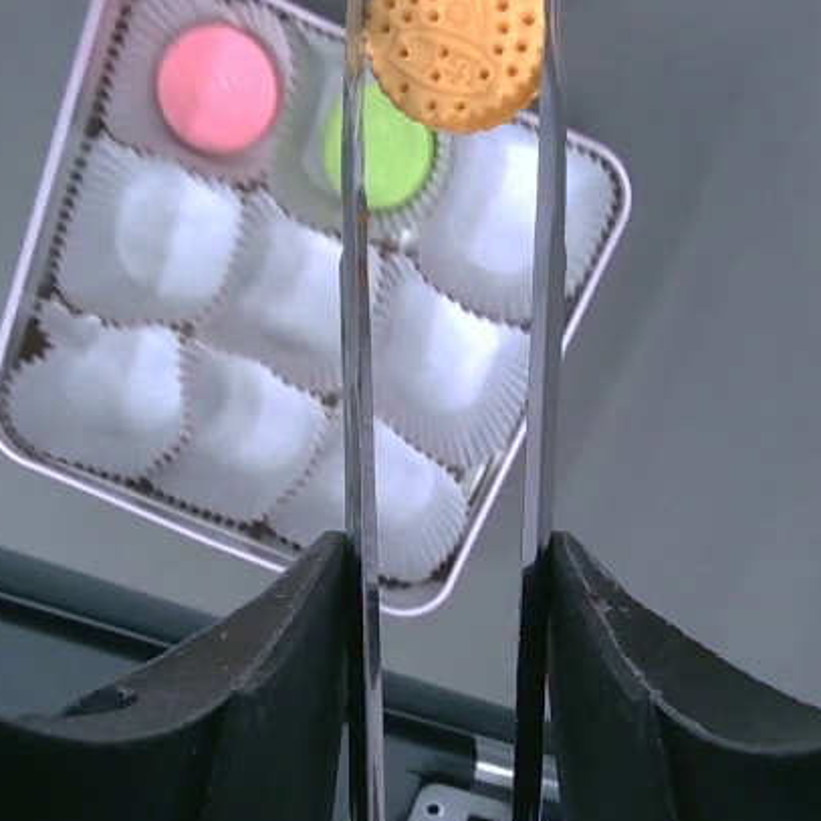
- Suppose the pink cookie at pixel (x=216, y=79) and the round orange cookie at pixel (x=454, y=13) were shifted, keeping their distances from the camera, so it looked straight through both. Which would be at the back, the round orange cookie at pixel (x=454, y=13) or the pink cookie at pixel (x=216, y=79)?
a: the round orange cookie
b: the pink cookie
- b: the pink cookie
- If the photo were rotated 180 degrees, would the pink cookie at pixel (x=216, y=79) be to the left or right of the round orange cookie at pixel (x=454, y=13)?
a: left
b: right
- b: right
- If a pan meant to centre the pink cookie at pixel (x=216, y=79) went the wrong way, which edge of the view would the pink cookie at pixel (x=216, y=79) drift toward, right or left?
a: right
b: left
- b: left
